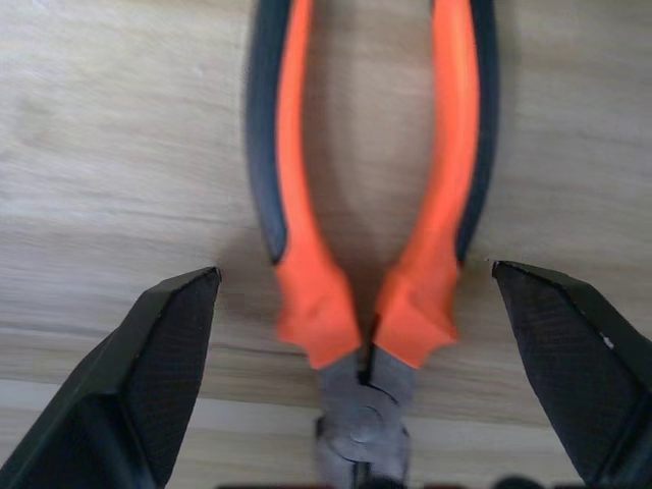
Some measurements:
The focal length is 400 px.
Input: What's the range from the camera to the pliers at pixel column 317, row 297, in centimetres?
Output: roughly 8.9 cm
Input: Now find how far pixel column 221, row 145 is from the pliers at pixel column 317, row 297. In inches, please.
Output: roughly 1.7 in
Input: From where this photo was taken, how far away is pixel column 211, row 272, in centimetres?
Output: roughly 8.4 cm
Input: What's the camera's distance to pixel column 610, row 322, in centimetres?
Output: roughly 7.0 cm
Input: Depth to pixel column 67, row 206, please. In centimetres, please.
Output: roughly 9.9 cm
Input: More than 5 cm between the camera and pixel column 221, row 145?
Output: yes
